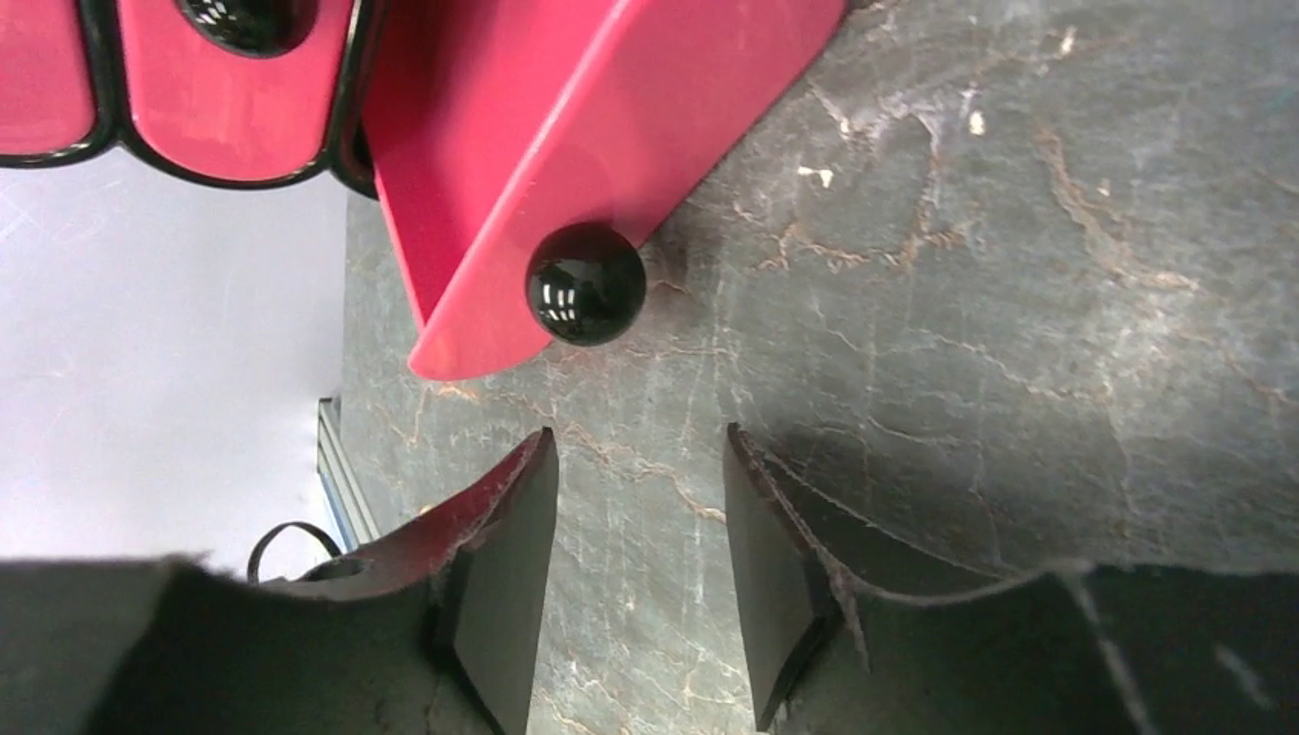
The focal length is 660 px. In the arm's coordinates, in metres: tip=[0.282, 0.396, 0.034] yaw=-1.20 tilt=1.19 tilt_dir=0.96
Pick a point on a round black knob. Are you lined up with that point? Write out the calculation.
Round black knob: pixel (588, 268)
Where the gripper would land if lowered straight down: (720, 437)
Error right in the picture ~ -0.009 m
Error up in the picture ~ 0.040 m
Picture right, in the arm's axes = (cos(yaw), sin(yaw)) = (cos(-1.20), sin(-1.20)) = (0.362, -0.932)
Picture up, in the arm's axes = (-sin(yaw), cos(yaw)) = (0.932, 0.362)
Move = error right * picture right + error up * picture up = -0.009 * (0.362, -0.932) + 0.040 * (0.932, 0.362) = (0.034, 0.023) m
New position = tip + move = (0.282, 0.396) + (0.034, 0.023) = (0.316, 0.419) m
Length of the move = sqrt(0.034**2 + 0.023**2) = 0.041 m
Lined up (within 0.02 m)? 0.041 >= 0.02, so no
